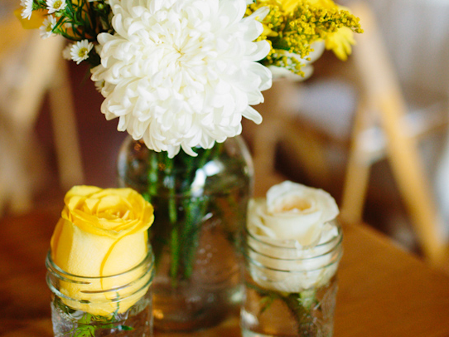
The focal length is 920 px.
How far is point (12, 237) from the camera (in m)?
0.693
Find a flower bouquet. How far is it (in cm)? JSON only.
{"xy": [190, 40], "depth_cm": 46.7}
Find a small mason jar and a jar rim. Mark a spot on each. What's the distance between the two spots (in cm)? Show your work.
Small mason jar: pixel (102, 329), depth ≈ 51.1 cm
Jar rim: pixel (94, 278), depth ≈ 49.8 cm
Difference in the image plane ≈ 3.1 cm
Depth difference = 51.1 - 49.8 = 1.3 cm
Total distance = √(difference in the image plane² + depth difference²) = √(3.1² + 1.3²) = 3.4 cm
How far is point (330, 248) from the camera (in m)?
0.534
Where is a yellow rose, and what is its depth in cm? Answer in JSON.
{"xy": [102, 248], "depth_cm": 50.2}
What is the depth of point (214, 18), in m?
0.467
